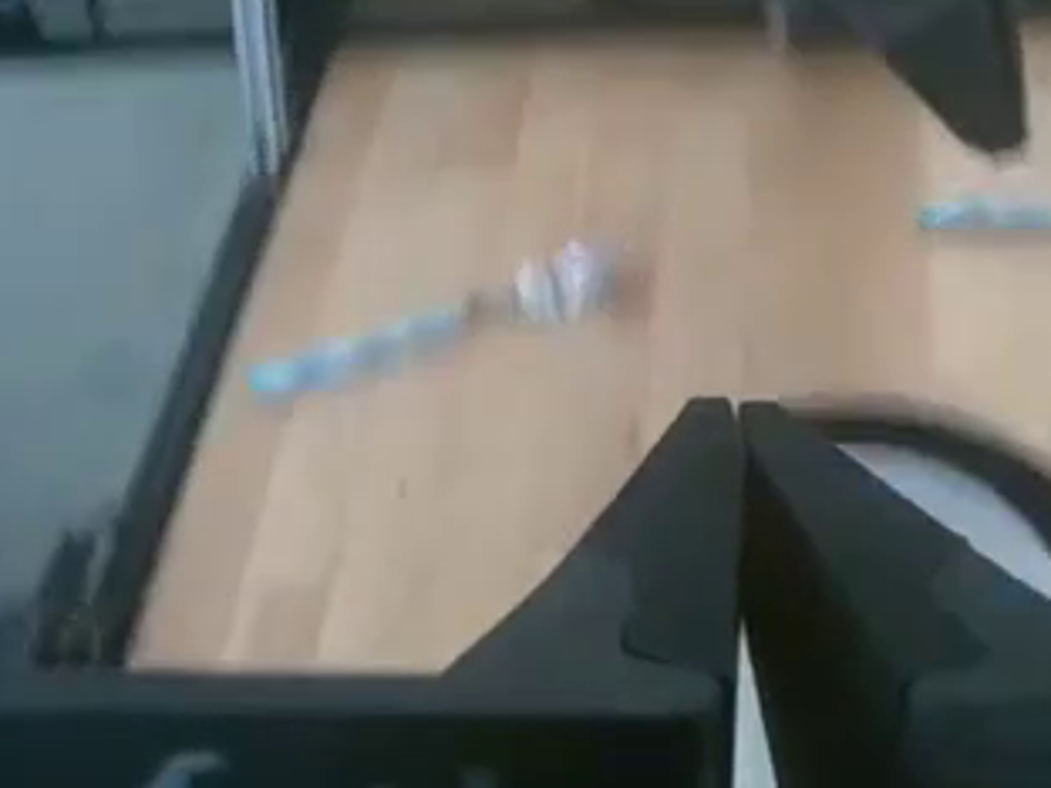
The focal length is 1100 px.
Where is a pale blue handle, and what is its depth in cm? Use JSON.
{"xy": [335, 362], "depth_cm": 58.8}
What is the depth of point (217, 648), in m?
0.506
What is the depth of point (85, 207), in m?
1.849
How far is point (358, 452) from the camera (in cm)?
55.5
